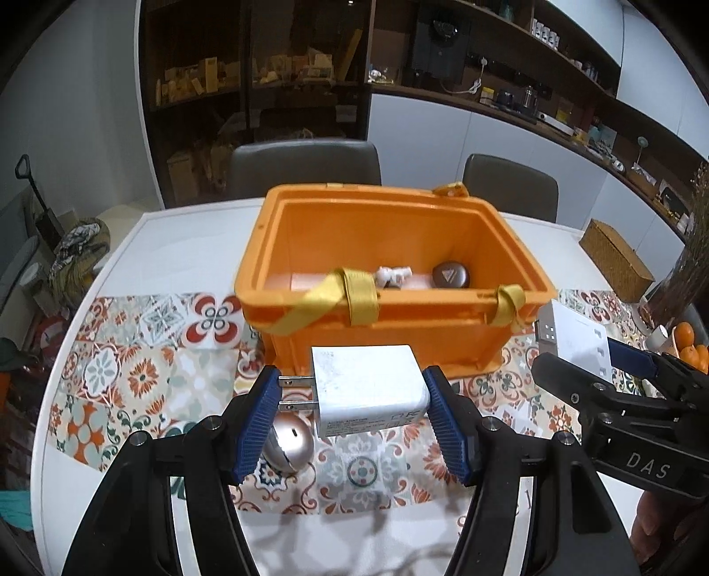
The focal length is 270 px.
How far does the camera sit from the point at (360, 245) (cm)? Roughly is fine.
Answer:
It's 37cm away.
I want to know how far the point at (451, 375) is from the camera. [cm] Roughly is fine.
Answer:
I'd estimate 30cm.
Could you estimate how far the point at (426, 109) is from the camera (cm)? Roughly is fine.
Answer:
It's roughly 76cm from the lens.
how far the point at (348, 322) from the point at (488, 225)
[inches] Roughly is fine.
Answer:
approx 9in
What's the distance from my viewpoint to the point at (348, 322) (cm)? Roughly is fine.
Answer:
It's roughly 21cm from the lens.
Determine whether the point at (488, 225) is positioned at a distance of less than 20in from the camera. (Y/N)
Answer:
Y
